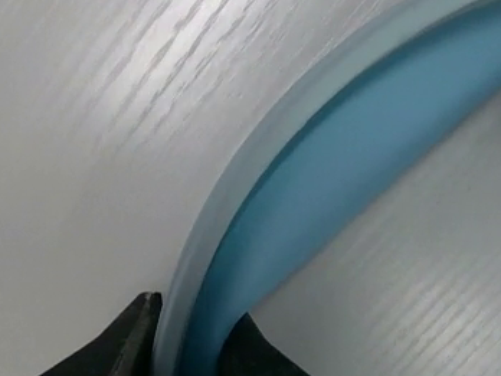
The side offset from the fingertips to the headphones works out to 4.0 centimetres right.
